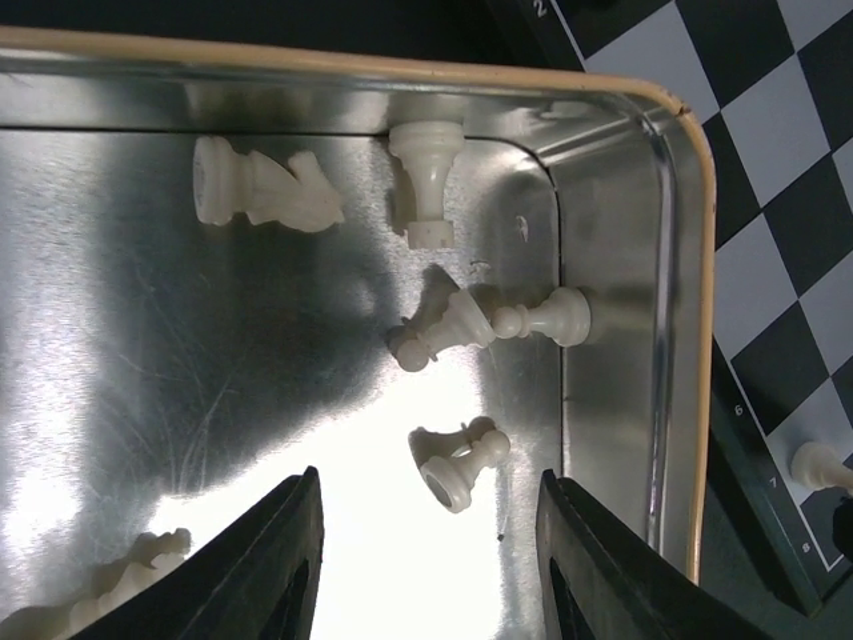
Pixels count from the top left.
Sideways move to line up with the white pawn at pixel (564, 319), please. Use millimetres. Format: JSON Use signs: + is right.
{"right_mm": 33}

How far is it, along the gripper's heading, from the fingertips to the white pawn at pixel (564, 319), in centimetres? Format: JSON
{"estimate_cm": 4.9}

